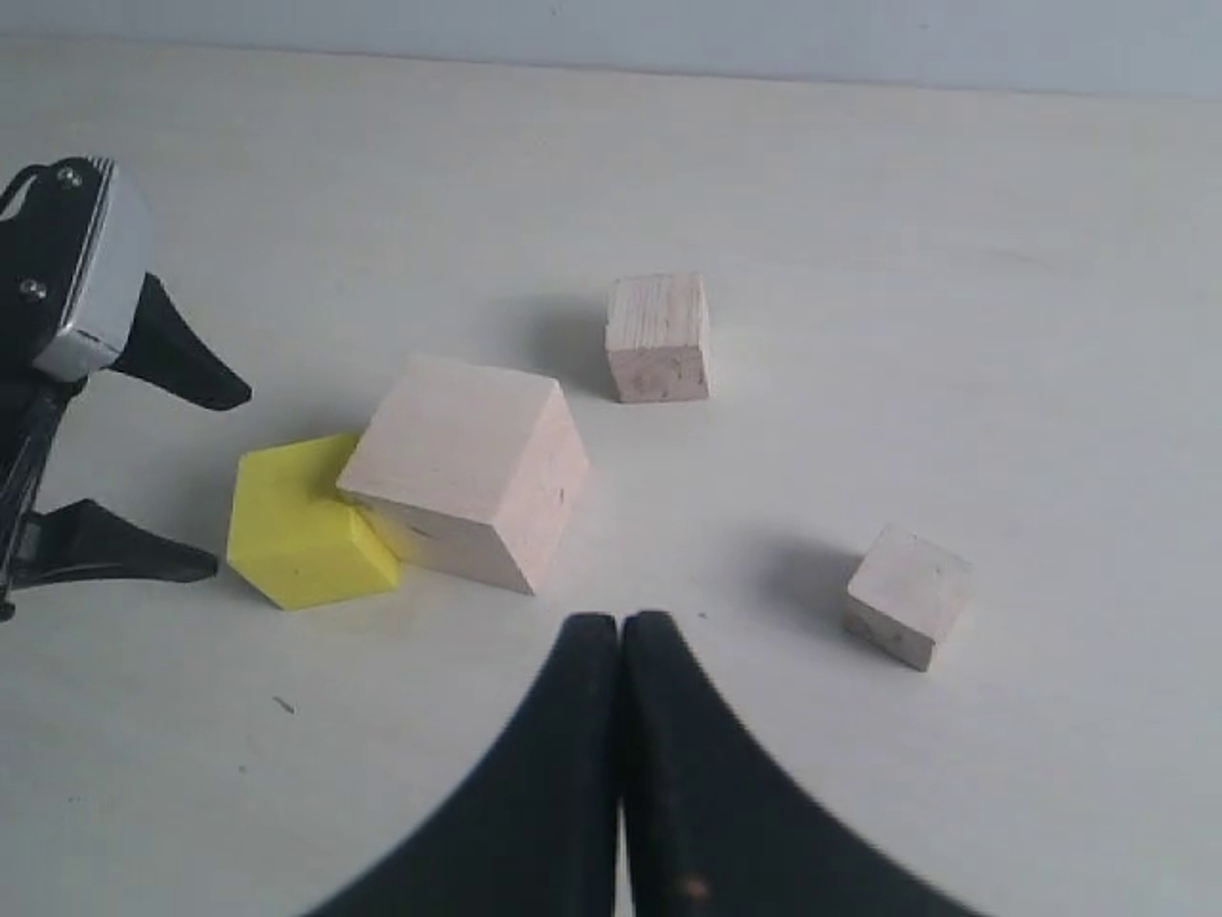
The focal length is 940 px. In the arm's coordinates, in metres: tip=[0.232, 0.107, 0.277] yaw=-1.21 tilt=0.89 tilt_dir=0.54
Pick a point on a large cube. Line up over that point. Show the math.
Large cube: at (468, 467)
Going straight down, the gripper lands at: (754, 876)
Error right in the picture ≈ -0.111 m
Error up in the picture ≈ 0.157 m
Picture right, in the arm's axes = (cos(yaw), sin(yaw)) = (cos(-1.21), sin(-1.21)) = (0.353, -0.936)
Picture up, in the arm's axes = (-sin(yaw), cos(yaw)) = (0.936, 0.353)
Move = error right × picture right + error up × picture up = -0.111 × (0.353, -0.936) + 0.157 × (0.936, 0.353) = (0.108, 0.159) m
Goal = tip + move = (0.232, 0.107) + (0.108, 0.159) = (0.340, 0.266) m
Length of the move = √(0.108² + 0.159²) = 0.192 m
Lined up before moving (within 0.02 m)? 0.192 ≥ 0.02, so no
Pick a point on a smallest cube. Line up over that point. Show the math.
Smallest cube: at (909, 591)
Going straight down, the gripper lands at: (754, 876)
Error right in the picture ≈ 0.072 m
Error up in the picture ≈ 0.102 m
Picture right, in the arm's axes = (cos(yaw), sin(yaw)) = (cos(-1.21), sin(-1.21)) = (0.353, -0.936)
Picture up, in the arm's axes = (-sin(yaw), cos(yaw)) = (0.936, 0.353)
Move = error right × picture right + error up × picture up = 0.072 × (0.353, -0.936) + 0.102 × (0.936, 0.353) = (0.121, -0.031) m
Goal = tip + move = (0.232, 0.107) + (0.121, -0.031) = (0.353, 0.076) m
Length of the move = √(0.121² + (-0.031)²) = 0.125 m
Lined up before moving (within 0.02 m)? 0.125 ≥ 0.02, so no
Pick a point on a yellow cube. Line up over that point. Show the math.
Yellow cube: at (302, 545)
Going straight down, the gripper lands at: (754, 876)
Error right in the picture ≈ -0.194 m
Error up in the picture ≈ 0.134 m
Picture right, in the arm's axes = (cos(yaw), sin(yaw)) = (cos(-1.21), sin(-1.21)) = (0.353, -0.936)
Picture up, in the arm's axes = (-sin(yaw), cos(yaw)) = (0.936, 0.353)
Move = error right × picture right + error up × picture up = -0.194 × (0.353, -0.936) + 0.134 × (0.936, 0.353) = (0.057, 0.229) m
Goal = tip + move = (0.232, 0.107) + (0.057, 0.229) = (0.289, 0.336) m
Length of the move = √(0.057² + 0.229²) = 0.236 m
Lined up before moving (within 0.02 m)? 0.236 ≥ 0.02, so no
